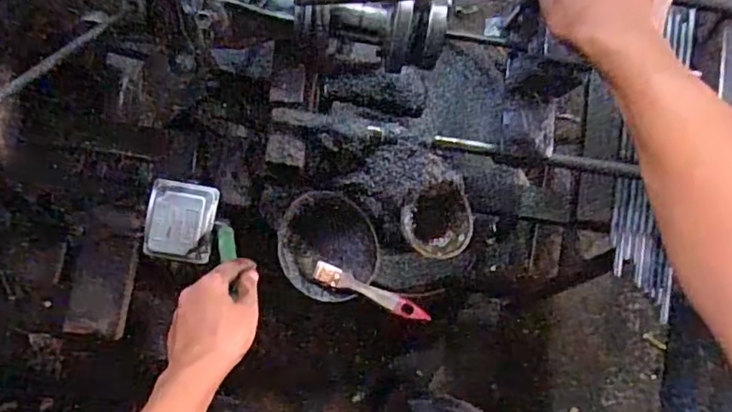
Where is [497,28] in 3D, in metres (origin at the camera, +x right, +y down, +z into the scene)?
(0.143, -0.193, 0.622)

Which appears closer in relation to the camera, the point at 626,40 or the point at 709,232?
the point at 709,232

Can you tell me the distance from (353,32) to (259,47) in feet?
0.317

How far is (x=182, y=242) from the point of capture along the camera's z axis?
0.632 meters

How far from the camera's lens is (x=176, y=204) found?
62.8cm

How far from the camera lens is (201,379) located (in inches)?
17.40

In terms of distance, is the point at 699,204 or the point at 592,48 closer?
the point at 699,204

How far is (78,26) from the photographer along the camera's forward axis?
0.556 meters

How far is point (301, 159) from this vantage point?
0.615 m

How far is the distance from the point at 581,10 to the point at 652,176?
0.136m

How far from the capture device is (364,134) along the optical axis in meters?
0.610

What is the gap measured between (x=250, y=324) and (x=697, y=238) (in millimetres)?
361

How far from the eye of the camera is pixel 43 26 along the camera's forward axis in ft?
1.786

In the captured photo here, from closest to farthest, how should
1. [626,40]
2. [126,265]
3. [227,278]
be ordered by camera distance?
1. [626,40]
2. [227,278]
3. [126,265]

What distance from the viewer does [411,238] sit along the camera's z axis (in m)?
0.635

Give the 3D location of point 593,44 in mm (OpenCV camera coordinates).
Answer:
(156, -111, 393)

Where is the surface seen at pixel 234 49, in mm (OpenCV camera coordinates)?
(-136, -161, 589)

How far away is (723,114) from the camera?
1.032ft

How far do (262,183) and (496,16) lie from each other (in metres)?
0.324

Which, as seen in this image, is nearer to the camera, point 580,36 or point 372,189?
point 580,36

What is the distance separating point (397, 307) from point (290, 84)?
26.9 centimetres

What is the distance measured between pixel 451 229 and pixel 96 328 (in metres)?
0.726

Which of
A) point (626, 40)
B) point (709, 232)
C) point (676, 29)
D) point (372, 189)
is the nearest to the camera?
point (709, 232)
